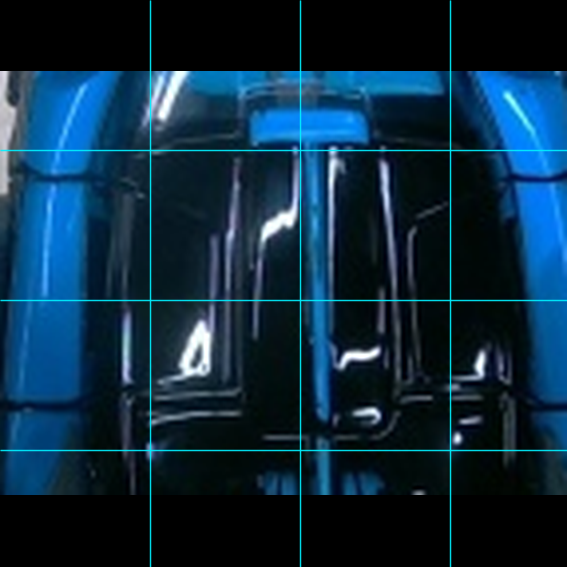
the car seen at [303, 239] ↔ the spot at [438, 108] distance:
2cm
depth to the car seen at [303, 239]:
8cm
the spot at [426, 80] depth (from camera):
9cm
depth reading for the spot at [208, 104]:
8cm
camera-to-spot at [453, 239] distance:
8cm
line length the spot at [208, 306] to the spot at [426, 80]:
3cm
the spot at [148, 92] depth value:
8cm
